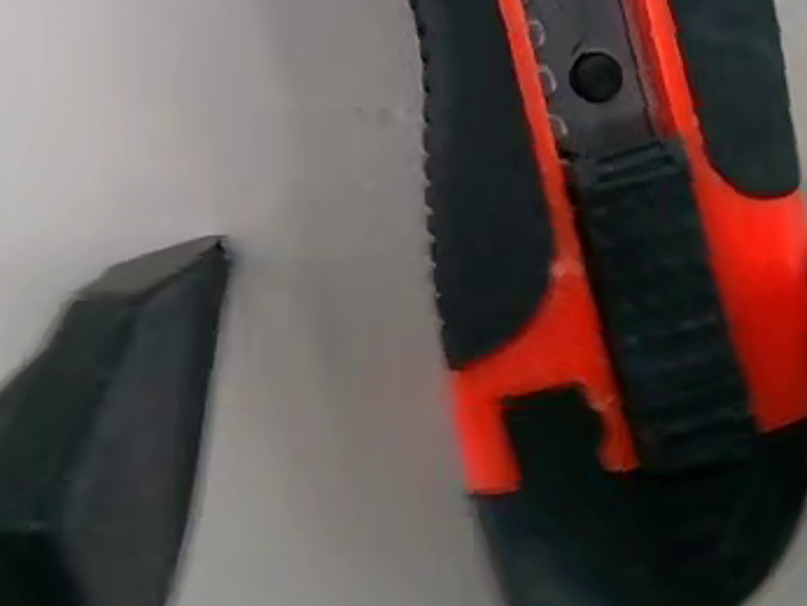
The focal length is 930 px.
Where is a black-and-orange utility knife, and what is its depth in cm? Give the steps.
Location: (619, 231)
Edge pixels: (428, 165), (788, 110)
Size in pixels = sqrt((788 - 428)^2 + (165 - 110)^2) = 364 px
Actual size: about 3.6 cm
Distance from the camera = focal length * actual size / size in pixels = 930 * 3.6 / 364 = 9.2 cm
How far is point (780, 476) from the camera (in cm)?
9.1
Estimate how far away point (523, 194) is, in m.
0.090
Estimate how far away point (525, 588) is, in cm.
9.4
